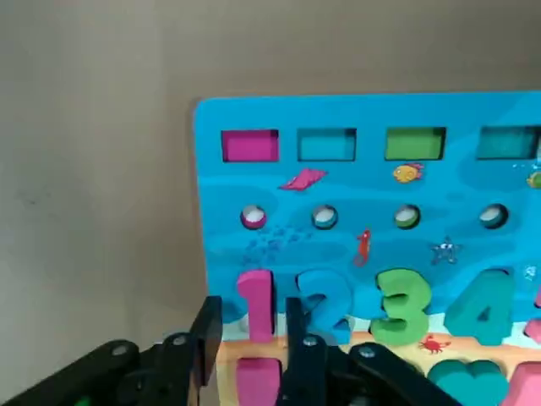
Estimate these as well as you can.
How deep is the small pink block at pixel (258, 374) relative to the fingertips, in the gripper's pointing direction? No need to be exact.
About 0.01 m.
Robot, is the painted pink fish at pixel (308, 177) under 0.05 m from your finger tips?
No.
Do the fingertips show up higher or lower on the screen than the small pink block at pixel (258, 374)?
Higher.
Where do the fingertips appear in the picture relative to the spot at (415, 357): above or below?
Above.
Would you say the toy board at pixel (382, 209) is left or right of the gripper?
Right.
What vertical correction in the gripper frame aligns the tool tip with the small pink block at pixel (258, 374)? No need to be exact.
Down by 0.04 m.
